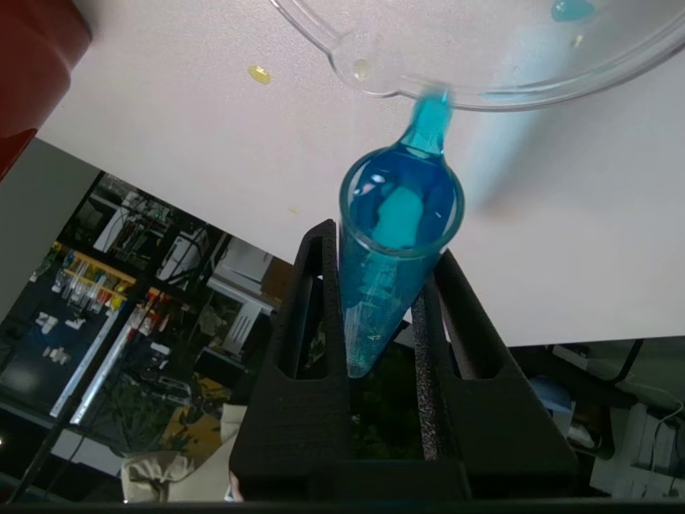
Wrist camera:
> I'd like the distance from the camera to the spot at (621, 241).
The z-distance from the camera to the spot at (621, 241) is 0.199 m.
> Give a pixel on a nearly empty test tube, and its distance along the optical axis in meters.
I can't see the nearly empty test tube here.
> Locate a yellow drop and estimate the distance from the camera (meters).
(259, 73), 0.203 m
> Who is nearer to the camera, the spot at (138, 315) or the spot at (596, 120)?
Looking at the spot at (138, 315) and the spot at (596, 120), what sits nearer the lens is the spot at (596, 120).
